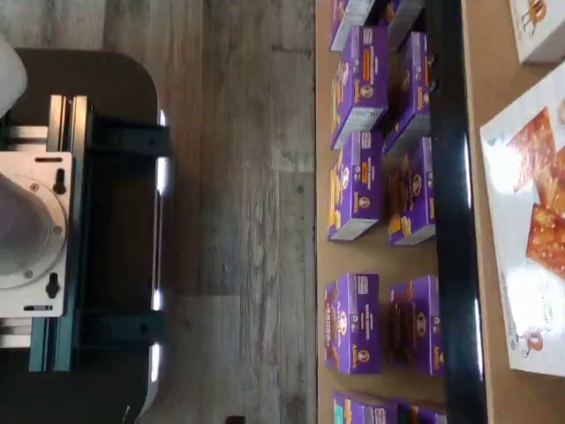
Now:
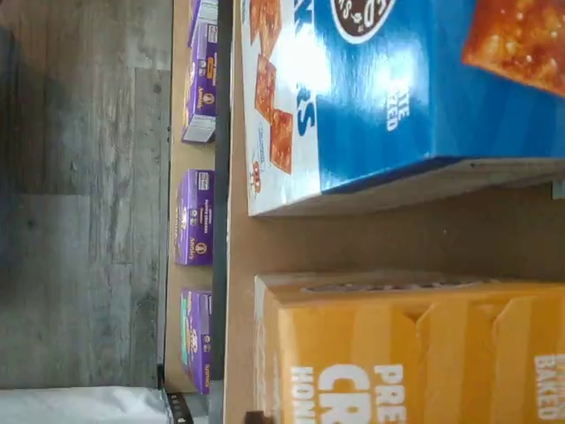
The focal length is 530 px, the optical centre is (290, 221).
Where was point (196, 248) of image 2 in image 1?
[358, 356]
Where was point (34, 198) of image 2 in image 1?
[190, 300]
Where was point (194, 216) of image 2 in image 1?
[355, 322]
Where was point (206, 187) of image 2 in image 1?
[365, 291]
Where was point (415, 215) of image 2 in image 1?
out of view
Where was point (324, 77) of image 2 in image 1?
out of view
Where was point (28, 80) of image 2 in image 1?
[185, 189]
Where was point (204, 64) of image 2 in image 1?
[359, 170]
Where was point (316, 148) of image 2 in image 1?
out of view
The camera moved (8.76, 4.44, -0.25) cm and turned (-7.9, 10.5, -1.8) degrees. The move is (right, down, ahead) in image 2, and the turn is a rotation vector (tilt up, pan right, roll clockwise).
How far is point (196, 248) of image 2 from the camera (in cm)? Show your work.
In image 1: (358, 356)
Lens distortion: small
Without the rotation = (358, 356) rotated by (7.9, -10.5, 1.8) degrees = (257, 280)
Shift in x = 257 − 196 = 61 px
Pixels from centre = 257 − 290 = -33 px
Depth = (focal length × move right − pixels from centre × move ahead) ÷ shift = (530 × 8.76 − (-33) × (-0.25)) ÷ 61 = (4642.8 − 8.25) ÷ 61 = 4634.55 ÷ 61 = 76.0 cm
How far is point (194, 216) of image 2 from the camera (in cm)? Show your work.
In image 1: (355, 322)
Lens distortion: small
Without the rotation = (355, 322) rotated by (7.9, -10.5, 1.8) degrees = (255, 248)
Shift in x = 255 − 194 = 61 px
Pixels from centre = 255 − 290 = -35 px
Depth = (focal length × move right − pixels from centre × move ahead) ÷ shift = (530 × 8.76 − (-35) × (-0.25)) ÷ 61 = (4642.8 − 8.75) ÷ 61 = 4634.05 ÷ 61 = 76.0 cm
